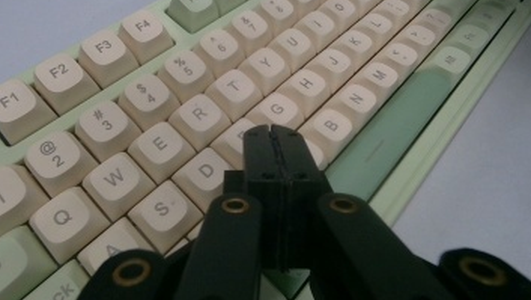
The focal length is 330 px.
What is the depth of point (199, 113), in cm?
12.3
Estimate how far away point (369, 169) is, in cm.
11.9
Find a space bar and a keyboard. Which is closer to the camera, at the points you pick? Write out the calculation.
Space bar: pixel (360, 169), depth ≈ 11.8 cm
Keyboard: pixel (348, 47), depth ≈ 15.0 cm
Compare the depths: 11.8 < 15.0
Closer: space bar
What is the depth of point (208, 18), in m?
0.152
